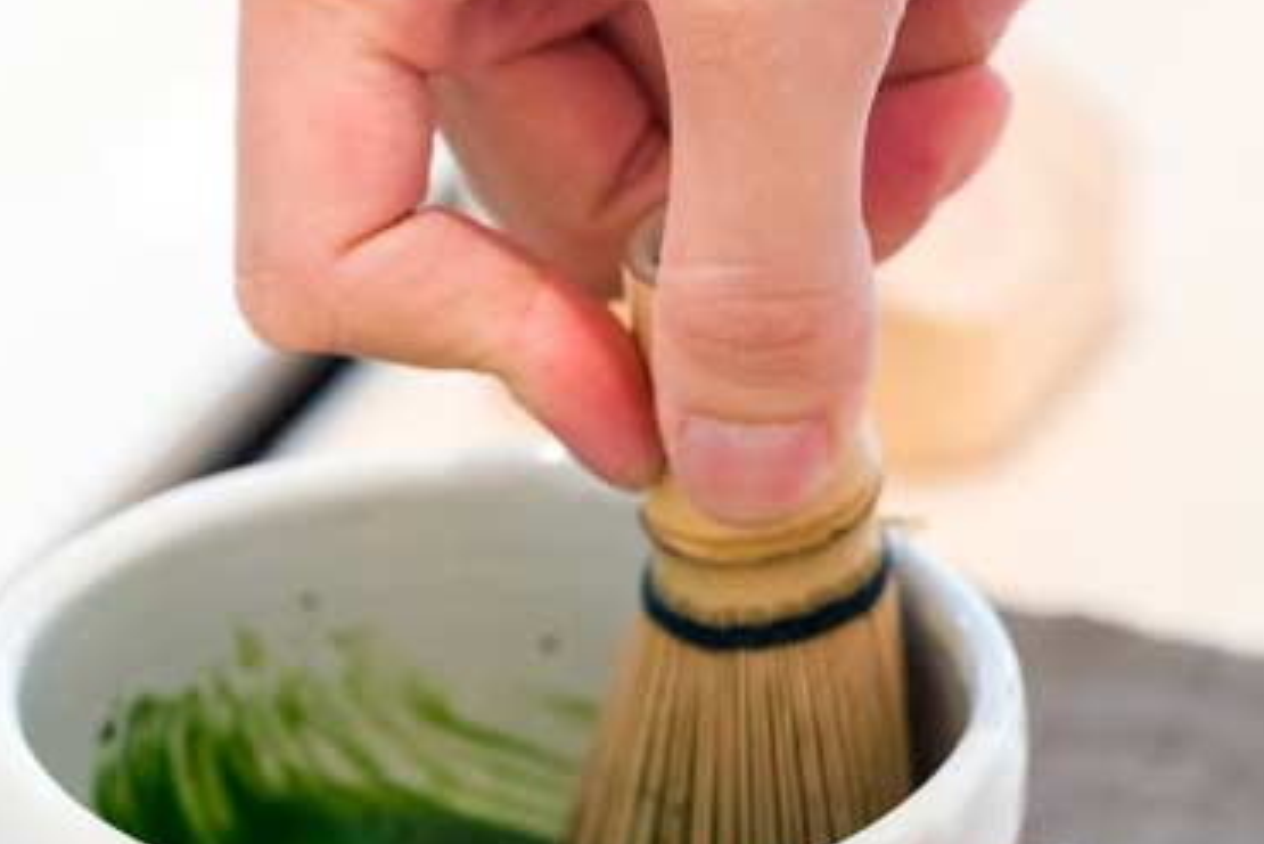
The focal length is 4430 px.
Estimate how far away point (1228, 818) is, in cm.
60.1
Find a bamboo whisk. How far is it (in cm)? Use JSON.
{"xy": [739, 691], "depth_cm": 50.2}
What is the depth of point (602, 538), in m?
0.542
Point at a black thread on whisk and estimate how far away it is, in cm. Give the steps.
Pixel: (766, 630)
Endpoints: (657, 623), (879, 599)
Size in pixels = √((879 − 657)² + (623 − 599)²) = 223 px
Physical size ≈ 2.5 cm
Depth = focal length × physical size ÷ size in pixels = 4430 × 2.5 ÷ 223 = 49.7 cm
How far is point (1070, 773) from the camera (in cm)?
61.0
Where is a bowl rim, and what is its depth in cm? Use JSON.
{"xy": [380, 480], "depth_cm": 53.6}
